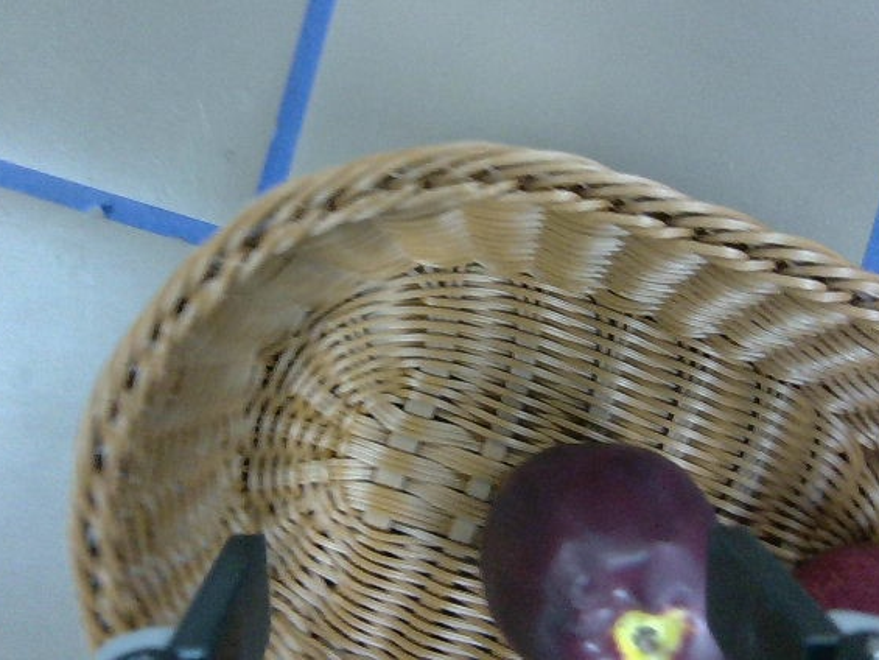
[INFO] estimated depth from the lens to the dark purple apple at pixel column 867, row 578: 241mm.
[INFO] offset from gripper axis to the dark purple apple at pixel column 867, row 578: Right by 135mm; down by 49mm.
